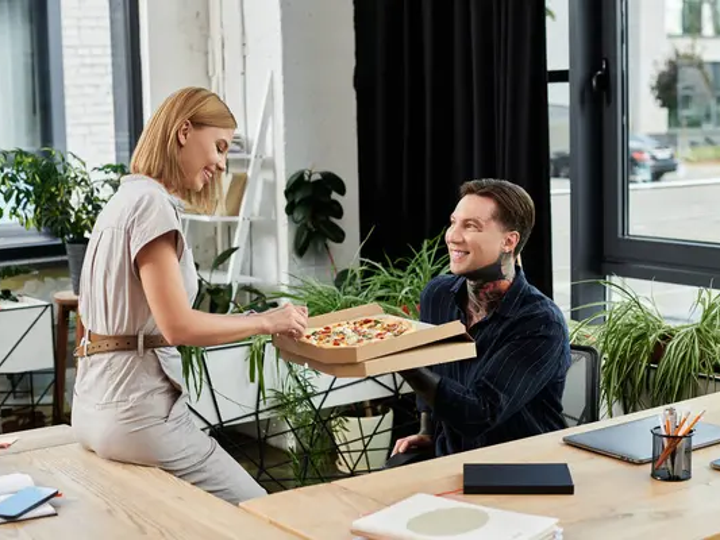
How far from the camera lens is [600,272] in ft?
15.2

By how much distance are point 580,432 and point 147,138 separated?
1143 millimetres

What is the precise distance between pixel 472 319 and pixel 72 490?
1.15 m

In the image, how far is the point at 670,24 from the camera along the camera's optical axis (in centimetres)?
431

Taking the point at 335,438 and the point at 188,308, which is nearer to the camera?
the point at 188,308

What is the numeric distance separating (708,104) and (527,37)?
0.73 meters

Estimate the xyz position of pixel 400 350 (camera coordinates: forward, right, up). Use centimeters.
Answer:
(259, 9, -18)

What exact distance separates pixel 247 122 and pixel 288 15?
0.57 meters

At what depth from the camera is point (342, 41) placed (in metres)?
5.56

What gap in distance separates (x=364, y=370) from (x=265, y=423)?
2957 millimetres

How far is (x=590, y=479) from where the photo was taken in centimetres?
224

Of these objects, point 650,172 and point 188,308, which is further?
point 650,172

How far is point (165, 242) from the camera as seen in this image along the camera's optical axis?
245 centimetres

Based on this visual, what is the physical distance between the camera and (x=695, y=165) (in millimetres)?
4302

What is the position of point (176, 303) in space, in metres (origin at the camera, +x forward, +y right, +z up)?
(2.42, -0.38, -0.07)

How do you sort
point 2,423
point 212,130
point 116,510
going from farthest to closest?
point 2,423 → point 212,130 → point 116,510

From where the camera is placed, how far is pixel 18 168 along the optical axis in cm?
532

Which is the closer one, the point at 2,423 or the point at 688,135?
the point at 688,135

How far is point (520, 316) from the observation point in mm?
2886

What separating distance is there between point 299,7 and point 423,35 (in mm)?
745

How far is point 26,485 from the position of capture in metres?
2.30

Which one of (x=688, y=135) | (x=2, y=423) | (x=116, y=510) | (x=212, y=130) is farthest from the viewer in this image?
(x=2, y=423)

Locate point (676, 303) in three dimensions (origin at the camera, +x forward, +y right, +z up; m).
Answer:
(4.42, 1.20, -0.13)
